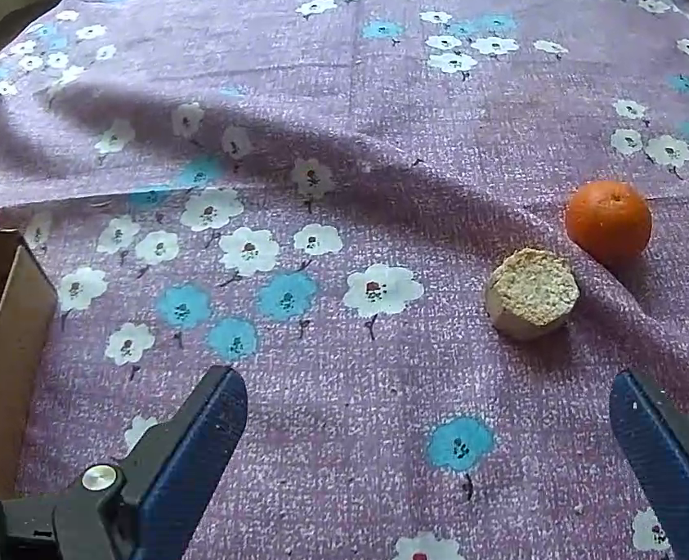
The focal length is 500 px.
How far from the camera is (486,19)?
289 mm

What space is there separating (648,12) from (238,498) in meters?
0.404

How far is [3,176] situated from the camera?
0.250m

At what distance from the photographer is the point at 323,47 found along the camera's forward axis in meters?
0.279

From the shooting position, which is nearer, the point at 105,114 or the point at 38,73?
the point at 105,114

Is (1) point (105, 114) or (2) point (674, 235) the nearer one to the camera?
(2) point (674, 235)

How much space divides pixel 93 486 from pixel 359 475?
8.9 cm

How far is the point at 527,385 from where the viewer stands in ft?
0.505

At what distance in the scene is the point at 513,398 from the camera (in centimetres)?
15.2

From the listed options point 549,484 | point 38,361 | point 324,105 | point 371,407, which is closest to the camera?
point 549,484

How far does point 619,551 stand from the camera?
118 mm

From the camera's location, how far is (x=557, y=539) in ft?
0.408

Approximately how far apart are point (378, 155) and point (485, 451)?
4.65 inches

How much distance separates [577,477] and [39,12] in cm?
160.9

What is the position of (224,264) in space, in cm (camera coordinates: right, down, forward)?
(-4.8, -0.6, 19.7)

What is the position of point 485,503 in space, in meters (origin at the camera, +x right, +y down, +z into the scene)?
(0.039, 0.067, 0.135)

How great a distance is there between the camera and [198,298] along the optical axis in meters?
0.190

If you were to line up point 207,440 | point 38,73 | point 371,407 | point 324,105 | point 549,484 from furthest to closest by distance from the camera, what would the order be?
point 38,73 > point 324,105 > point 371,407 > point 549,484 > point 207,440

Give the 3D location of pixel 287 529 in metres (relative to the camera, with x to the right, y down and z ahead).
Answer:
(-0.020, 0.076, 0.139)

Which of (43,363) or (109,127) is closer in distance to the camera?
(43,363)

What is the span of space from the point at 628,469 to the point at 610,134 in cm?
16.3

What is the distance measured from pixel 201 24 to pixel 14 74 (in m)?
0.152

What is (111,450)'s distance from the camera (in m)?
0.158
